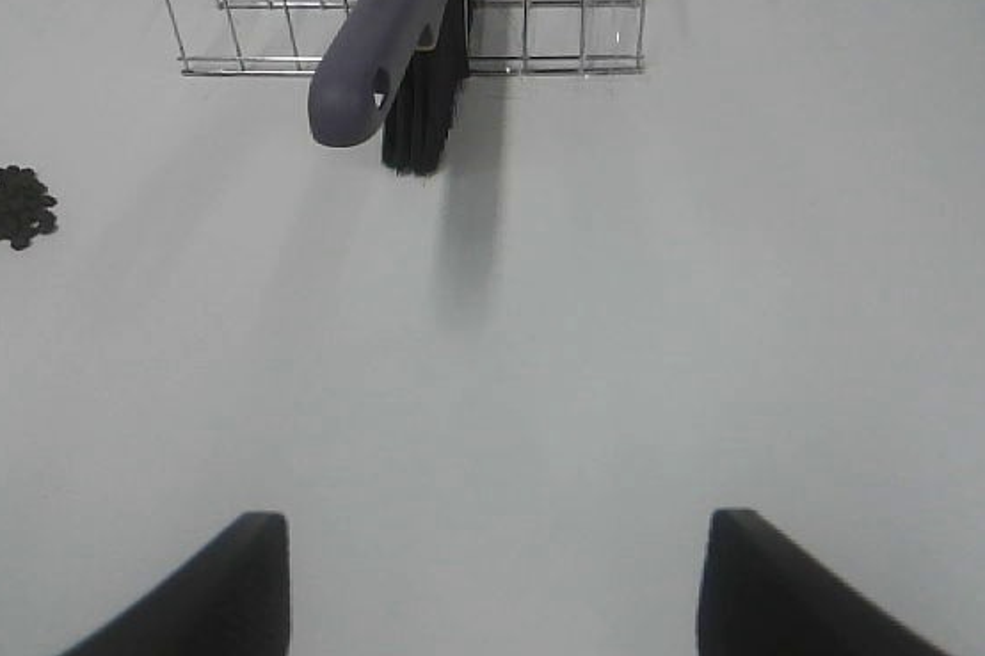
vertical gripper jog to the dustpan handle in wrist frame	0.066m up
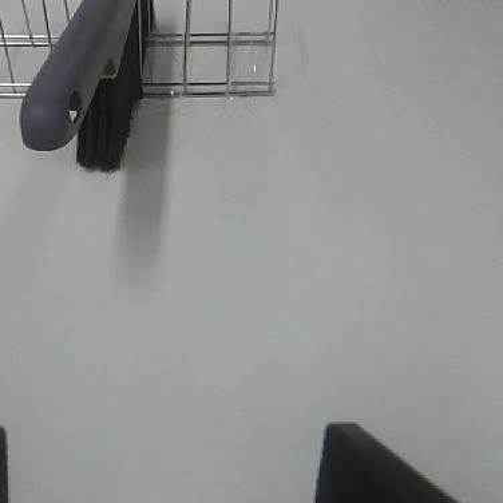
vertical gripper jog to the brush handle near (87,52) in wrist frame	0.066m up
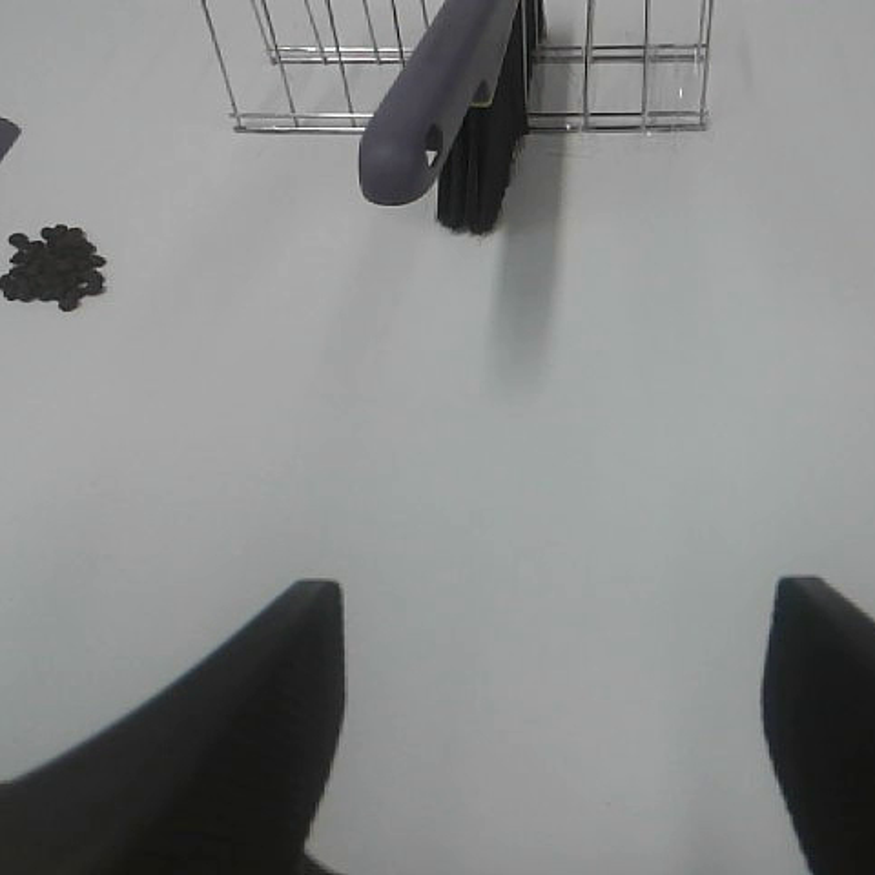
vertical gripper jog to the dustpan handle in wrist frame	0.066m up
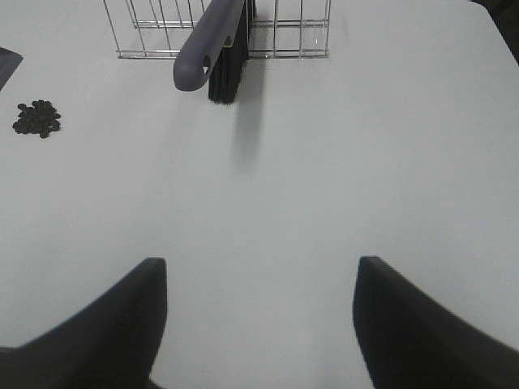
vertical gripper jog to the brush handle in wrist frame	0.066m up
